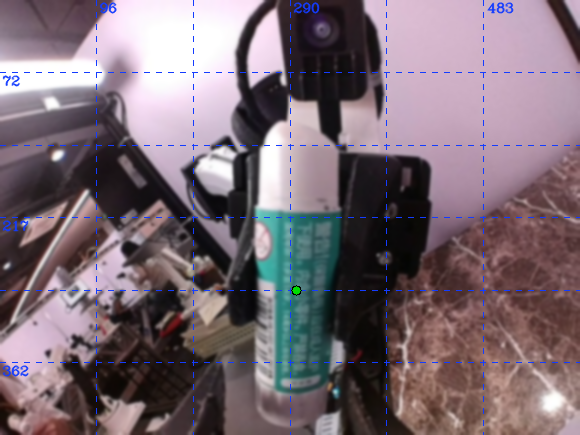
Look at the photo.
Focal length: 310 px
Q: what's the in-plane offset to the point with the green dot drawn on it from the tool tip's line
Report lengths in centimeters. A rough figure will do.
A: Right 0 cm, up 4 cm.
